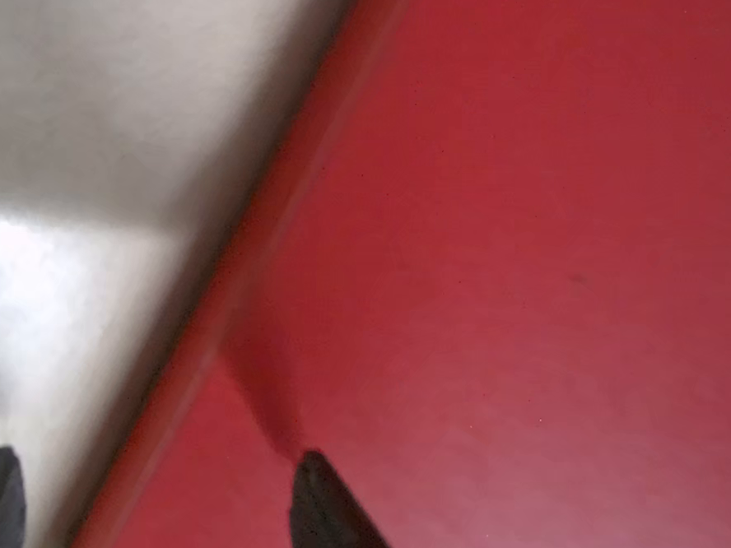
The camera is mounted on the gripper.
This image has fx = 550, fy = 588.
the spot at (727, 280) depth: 12 cm.
Euclidean distance the spot at (444, 249) to the spot at (33, 32): 8 cm.
the spot at (400, 85) z-depth: 10 cm.
